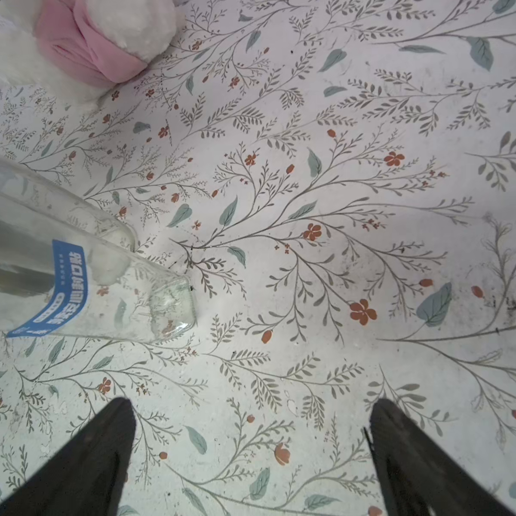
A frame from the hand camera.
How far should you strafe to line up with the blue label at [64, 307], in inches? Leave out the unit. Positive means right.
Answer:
-4.4
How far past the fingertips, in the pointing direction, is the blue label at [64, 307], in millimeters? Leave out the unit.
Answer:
74
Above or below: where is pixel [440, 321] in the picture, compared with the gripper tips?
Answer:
above
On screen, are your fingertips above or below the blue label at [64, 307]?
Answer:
below
